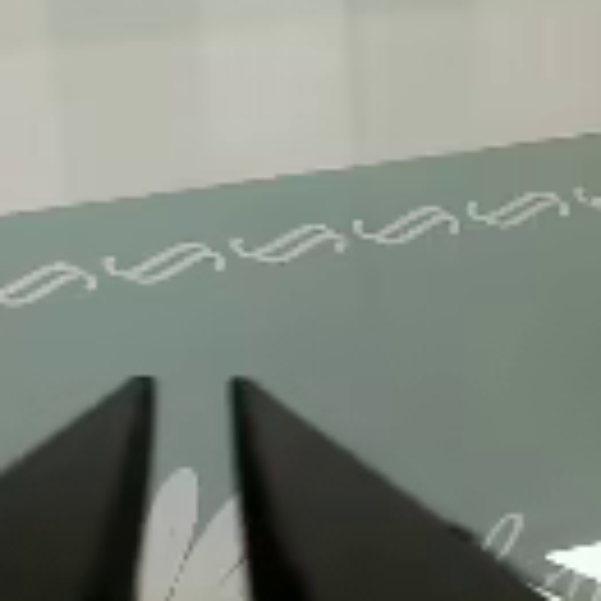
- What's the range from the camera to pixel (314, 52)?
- 28.7 cm.
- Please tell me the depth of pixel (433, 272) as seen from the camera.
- 31.4 cm.
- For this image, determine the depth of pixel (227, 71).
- 28.0 cm.
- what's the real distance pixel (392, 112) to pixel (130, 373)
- 9.9 cm.
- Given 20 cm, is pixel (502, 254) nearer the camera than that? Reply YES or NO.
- NO.
